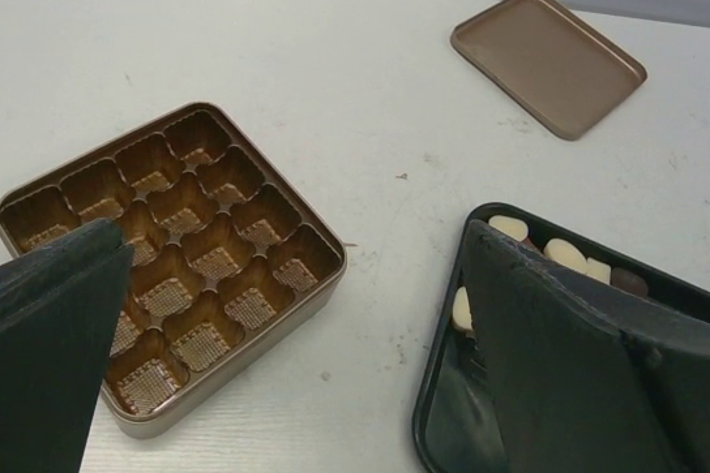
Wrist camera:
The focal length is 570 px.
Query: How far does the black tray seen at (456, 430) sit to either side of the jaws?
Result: About 0.110 metres right, I think.
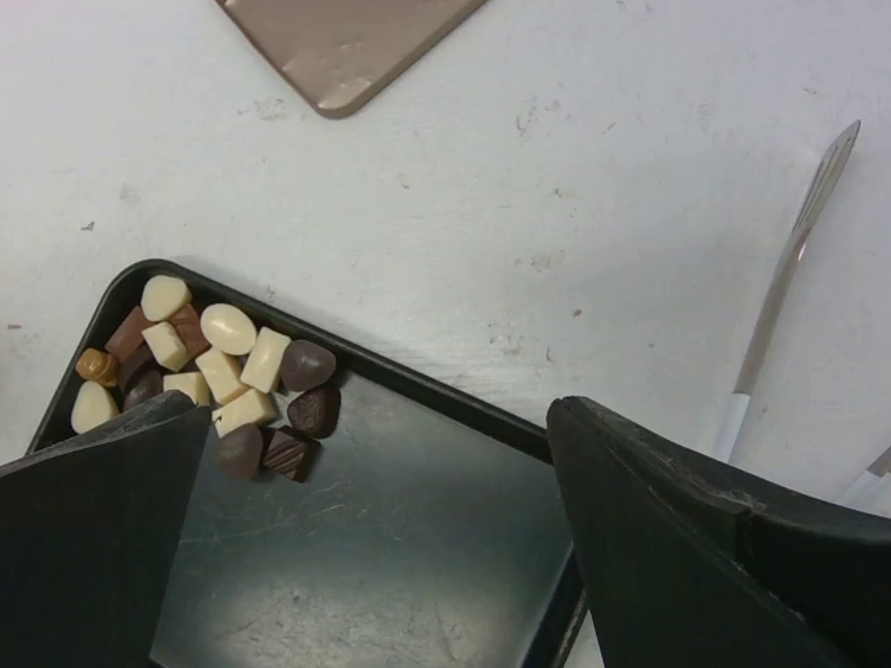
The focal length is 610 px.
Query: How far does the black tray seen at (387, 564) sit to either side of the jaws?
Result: About 0.004 metres right, I think.
